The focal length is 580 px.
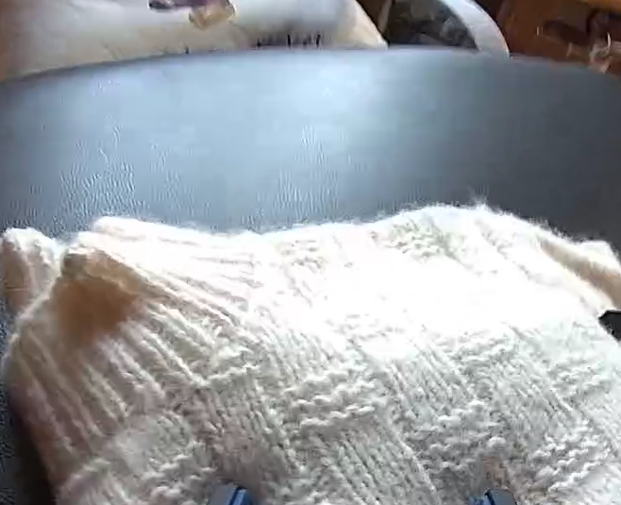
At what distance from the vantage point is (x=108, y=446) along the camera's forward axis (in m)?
0.116

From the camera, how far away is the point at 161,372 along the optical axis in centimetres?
12.1

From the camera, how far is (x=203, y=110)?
0.319 metres

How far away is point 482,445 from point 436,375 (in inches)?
0.74

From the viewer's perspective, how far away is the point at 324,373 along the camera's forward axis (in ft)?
0.391

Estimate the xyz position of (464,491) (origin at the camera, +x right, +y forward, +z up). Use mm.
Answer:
(31, 108, -48)

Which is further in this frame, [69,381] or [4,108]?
[4,108]

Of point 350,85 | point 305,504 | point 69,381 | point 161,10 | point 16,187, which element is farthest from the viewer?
point 161,10

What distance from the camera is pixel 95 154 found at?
0.896ft

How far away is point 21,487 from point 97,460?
6.0 centimetres

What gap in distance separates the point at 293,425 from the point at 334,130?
246mm

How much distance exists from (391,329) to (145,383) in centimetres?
5.7

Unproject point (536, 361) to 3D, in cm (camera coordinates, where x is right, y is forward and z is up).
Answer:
(5.6, 13.5, -2.6)

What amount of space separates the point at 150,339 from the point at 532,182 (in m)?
0.288

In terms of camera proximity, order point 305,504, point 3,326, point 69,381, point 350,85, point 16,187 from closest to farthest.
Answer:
point 305,504 → point 69,381 → point 3,326 → point 16,187 → point 350,85

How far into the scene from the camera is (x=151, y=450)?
112 mm

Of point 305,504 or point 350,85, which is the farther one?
point 350,85

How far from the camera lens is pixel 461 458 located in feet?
0.367

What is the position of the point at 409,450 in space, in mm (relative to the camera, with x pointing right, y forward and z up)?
(20, 111, -40)

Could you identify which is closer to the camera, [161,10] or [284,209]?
[284,209]

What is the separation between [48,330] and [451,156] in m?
0.269

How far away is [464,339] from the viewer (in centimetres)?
13.5

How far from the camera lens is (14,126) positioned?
280mm
